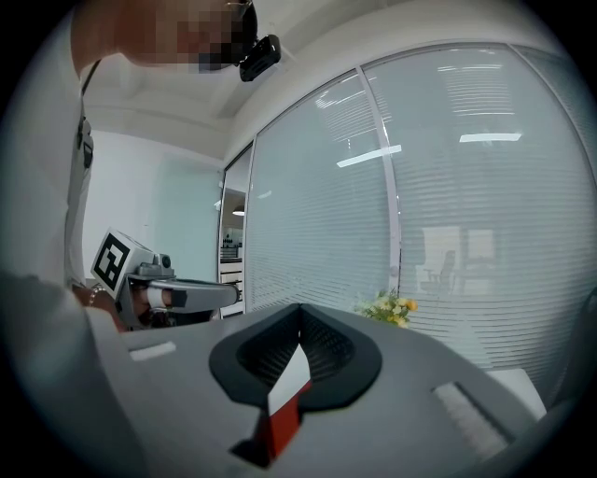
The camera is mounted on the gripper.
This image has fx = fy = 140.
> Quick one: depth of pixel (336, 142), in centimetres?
62.9 cm.
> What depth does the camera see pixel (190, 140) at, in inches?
60.4 in.
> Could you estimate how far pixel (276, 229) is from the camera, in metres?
0.874 m.
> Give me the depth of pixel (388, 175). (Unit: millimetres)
464 mm.
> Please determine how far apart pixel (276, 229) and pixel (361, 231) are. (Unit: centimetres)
52.3 cm.
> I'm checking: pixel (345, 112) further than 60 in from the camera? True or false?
False.
